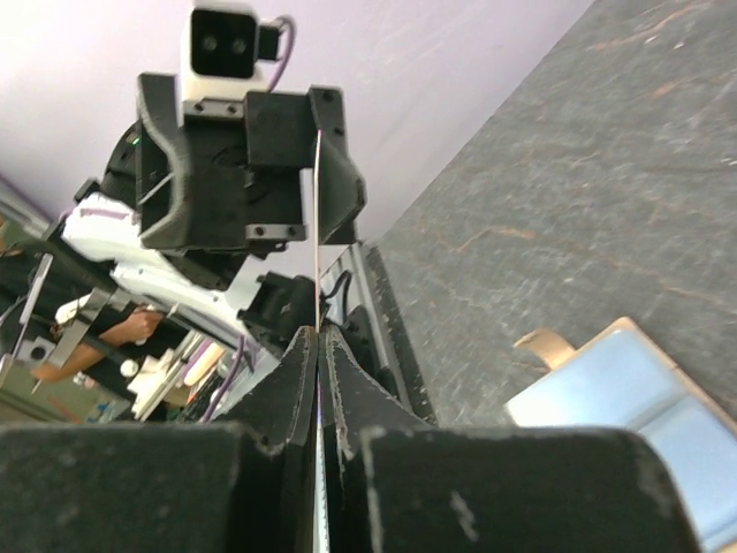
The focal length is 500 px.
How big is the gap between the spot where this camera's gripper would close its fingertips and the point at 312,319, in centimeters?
39.2

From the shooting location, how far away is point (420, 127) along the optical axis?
2.597ft

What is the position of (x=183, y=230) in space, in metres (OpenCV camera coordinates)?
(-0.095, -0.023, 0.248)

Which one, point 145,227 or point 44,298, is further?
point 44,298

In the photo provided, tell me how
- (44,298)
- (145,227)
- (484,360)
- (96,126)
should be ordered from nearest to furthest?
(145,227), (484,360), (96,126), (44,298)

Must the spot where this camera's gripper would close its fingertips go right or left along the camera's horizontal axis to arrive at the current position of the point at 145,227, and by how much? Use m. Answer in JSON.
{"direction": "left", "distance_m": 0.107}

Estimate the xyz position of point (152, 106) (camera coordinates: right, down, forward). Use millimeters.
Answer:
(-117, -92, 259)

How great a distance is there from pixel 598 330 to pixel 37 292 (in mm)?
739

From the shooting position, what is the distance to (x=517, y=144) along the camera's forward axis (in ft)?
2.010

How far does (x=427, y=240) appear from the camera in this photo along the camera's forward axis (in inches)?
25.66

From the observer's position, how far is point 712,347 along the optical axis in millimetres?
299

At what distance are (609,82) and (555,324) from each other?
0.293 metres

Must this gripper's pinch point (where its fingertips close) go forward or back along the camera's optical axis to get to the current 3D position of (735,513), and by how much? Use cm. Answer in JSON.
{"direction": "forward", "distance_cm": 9.0}

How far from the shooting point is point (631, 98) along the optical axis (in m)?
0.489

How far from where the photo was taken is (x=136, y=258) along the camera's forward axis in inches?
20.79

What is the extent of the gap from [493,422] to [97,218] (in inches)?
17.24

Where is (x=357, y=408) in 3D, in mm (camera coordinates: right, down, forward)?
(-2, 22, 84)

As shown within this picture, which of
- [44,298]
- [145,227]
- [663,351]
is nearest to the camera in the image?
[145,227]

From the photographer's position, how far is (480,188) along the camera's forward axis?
62.2 cm

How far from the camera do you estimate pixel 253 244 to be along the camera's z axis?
0.295m

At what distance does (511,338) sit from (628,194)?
14.9cm

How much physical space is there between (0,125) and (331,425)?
87.1 centimetres

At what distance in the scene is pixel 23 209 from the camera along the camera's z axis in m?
0.745

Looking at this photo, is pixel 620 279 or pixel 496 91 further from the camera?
pixel 496 91

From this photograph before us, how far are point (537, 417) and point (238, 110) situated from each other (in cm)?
28.0

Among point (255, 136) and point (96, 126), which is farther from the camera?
point (96, 126)

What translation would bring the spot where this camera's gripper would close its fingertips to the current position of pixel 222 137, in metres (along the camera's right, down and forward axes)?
(-0.076, -0.104, 0.155)
